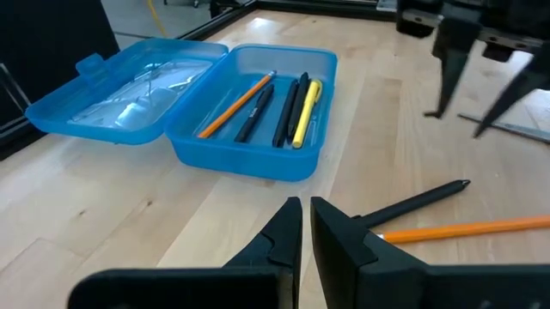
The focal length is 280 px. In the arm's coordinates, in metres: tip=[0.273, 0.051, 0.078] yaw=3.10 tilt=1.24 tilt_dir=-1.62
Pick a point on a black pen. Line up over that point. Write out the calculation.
Black pen: pixel (251, 120)
Going straight down, the gripper lands at: (291, 301)
Offset right in the picture ≈ -0.035 m
Offset up in the picture ≈ 0.171 m
Picture right, in the arm's axes = (cos(yaw), sin(yaw)) = (cos(3.10), sin(3.10)) = (-0.999, 0.042)
Picture up, in the arm's axes = (-sin(yaw), cos(yaw)) = (-0.042, -0.999)
Move = offset right * picture right + offset up * picture up = -0.035 * (-0.999, 0.042) + 0.171 * (-0.042, -0.999) = (0.028, -0.172) m
Target = tip + move = (0.273, 0.051) + (0.028, -0.172) = (0.301, -0.121) m
Length of the move = sqrt(0.028^2 + (-0.172)^2) = 0.174 m
Lined up to begin with (within 0.02 m)? 0.174 >= 0.02, so no
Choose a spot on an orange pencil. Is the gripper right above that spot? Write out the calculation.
Orange pencil: pixel (220, 120)
Going straight down, the gripper lands at: (291, 301)
Offset right in the picture ≈ -0.067 m
Offset up in the picture ≈ 0.172 m
Picture right, in the arm's axes = (cos(yaw), sin(yaw)) = (cos(3.10), sin(3.10)) = (-0.999, 0.042)
Picture up, in the arm's axes = (-sin(yaw), cos(yaw)) = (-0.042, -0.999)
Move = offset right * picture right + offset up * picture up = -0.067 * (-0.999, 0.042) + 0.172 * (-0.042, -0.999) = (0.060, -0.175) m
Target = tip + move = (0.273, 0.051) + (0.060, -0.175) = (0.333, -0.124) m
Length of the move = sqrt(0.060^2 + (-0.175)^2) = 0.185 m
Lined up (within 0.02 m)? 0.185 >= 0.02, so no
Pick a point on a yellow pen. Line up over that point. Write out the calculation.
Yellow pen: pixel (315, 85)
Going straight down, the gripper lands at: (291, 301)
Offset right in the picture ≈ 0.036 m
Offset up in the picture ≈ 0.233 m
Picture right, in the arm's axes = (cos(yaw), sin(yaw)) = (cos(3.10), sin(3.10)) = (-0.999, 0.042)
Picture up, in the arm's axes = (-sin(yaw), cos(yaw)) = (-0.042, -0.999)
Move = offset right * picture right + offset up * picture up = 0.036 * (-0.999, 0.042) + 0.233 * (-0.042, -0.999) = (-0.046, -0.231) m
Target = tip + move = (0.273, 0.051) + (-0.046, -0.231) = (0.227, -0.180) m
Length of the move = sqrt((-0.046)^2 + (-0.231)^2) = 0.236 m
Lined up to begin with (within 0.02 m)? 0.236 >= 0.02, so no
